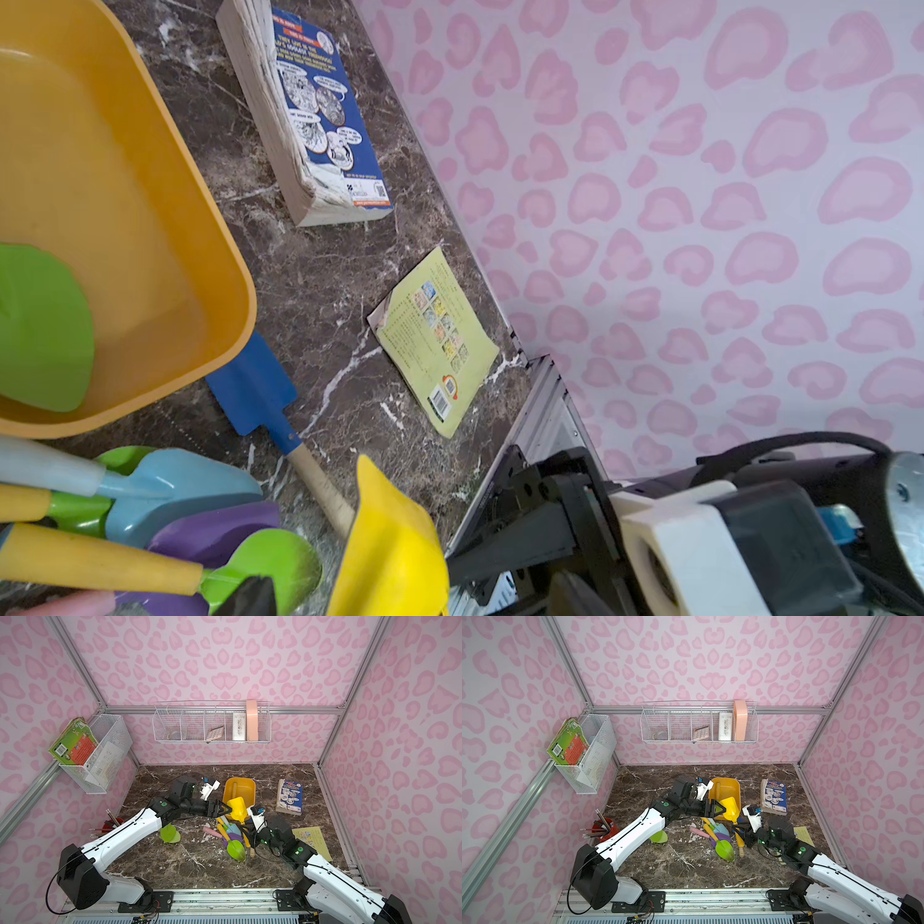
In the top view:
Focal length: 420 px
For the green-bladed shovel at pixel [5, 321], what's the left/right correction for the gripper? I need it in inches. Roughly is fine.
left: 9
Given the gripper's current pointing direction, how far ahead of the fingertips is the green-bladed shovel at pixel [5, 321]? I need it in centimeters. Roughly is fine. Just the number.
16
